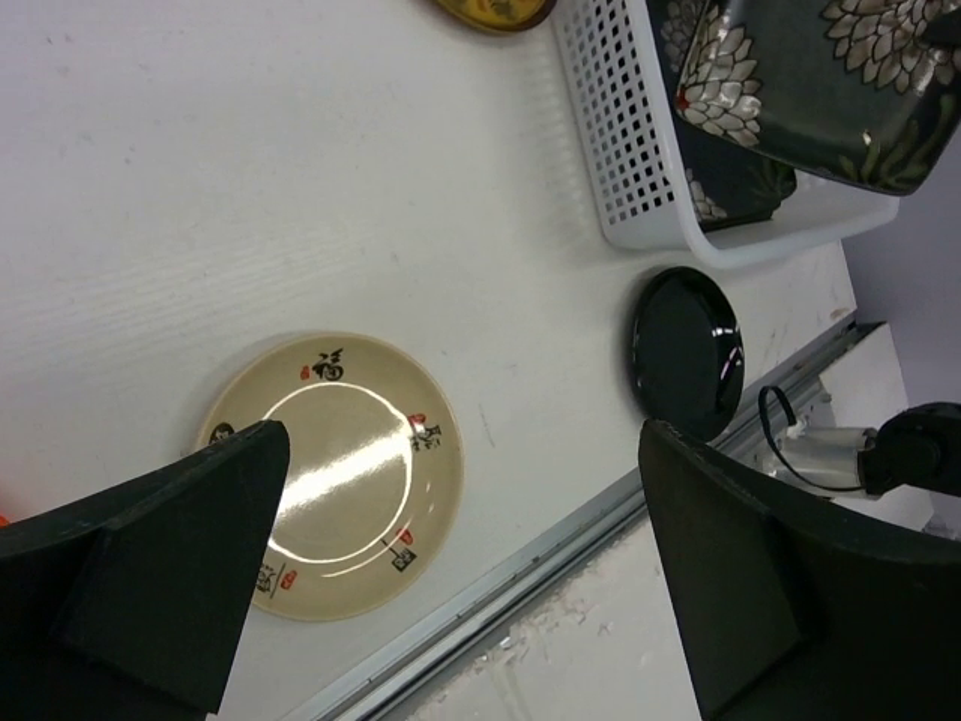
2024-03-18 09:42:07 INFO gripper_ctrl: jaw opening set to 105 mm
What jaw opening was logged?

105 mm

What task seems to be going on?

A gripper seems to be sorting or picking up dishes on a white table.

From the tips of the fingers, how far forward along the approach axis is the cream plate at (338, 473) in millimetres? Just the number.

77

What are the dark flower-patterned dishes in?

A white plastic basket

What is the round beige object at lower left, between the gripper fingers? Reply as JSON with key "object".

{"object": "plate"}

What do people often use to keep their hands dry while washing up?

Rubber gloves

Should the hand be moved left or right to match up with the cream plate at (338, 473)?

left

